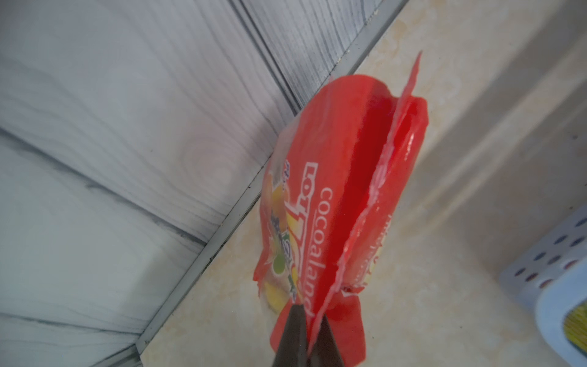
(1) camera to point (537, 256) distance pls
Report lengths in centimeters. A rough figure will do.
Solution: about 14 cm
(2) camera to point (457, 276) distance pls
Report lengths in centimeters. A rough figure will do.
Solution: about 17 cm
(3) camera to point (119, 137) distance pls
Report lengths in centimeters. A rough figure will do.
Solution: about 14 cm
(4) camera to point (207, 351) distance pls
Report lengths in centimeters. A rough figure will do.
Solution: about 27 cm
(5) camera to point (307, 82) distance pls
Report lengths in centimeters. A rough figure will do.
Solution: about 21 cm
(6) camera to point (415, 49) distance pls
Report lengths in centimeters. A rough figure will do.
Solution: about 19 cm
